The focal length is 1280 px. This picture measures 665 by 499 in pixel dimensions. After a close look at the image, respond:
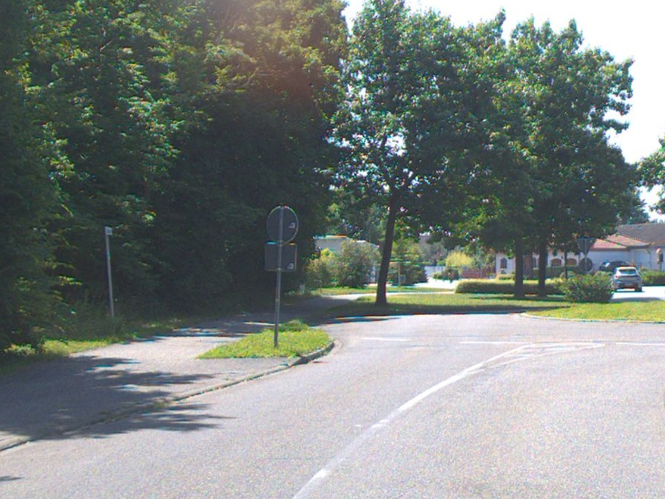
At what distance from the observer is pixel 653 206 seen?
60.3 metres

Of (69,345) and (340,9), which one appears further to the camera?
(340,9)

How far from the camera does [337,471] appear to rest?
9.84 m

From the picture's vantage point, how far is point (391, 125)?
135 feet

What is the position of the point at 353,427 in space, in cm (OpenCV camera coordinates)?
(21, 165, 1246)

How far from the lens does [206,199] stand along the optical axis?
120 feet

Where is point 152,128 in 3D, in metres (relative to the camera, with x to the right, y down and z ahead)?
(-4.13, -2.67, 30.47)

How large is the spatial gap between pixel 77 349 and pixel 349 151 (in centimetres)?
2213

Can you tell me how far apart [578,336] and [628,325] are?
3380mm

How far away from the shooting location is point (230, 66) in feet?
105

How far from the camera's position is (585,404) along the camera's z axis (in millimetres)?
14348

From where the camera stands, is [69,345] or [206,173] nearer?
[69,345]

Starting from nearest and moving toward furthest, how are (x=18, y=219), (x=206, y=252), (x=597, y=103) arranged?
1. (x=18, y=219)
2. (x=206, y=252)
3. (x=597, y=103)

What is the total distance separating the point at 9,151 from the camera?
2054 cm

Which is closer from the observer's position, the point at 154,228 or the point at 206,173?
the point at 154,228

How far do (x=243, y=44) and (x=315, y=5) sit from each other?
907 cm

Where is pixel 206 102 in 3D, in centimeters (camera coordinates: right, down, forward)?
(-337, -378, 3531)

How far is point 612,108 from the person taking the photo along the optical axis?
191 ft

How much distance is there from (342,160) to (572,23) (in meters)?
19.8

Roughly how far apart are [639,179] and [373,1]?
60.0ft

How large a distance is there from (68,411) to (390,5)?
31.2 metres

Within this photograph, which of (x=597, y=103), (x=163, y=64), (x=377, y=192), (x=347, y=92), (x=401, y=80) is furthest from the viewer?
(x=597, y=103)

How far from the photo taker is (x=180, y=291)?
3545cm
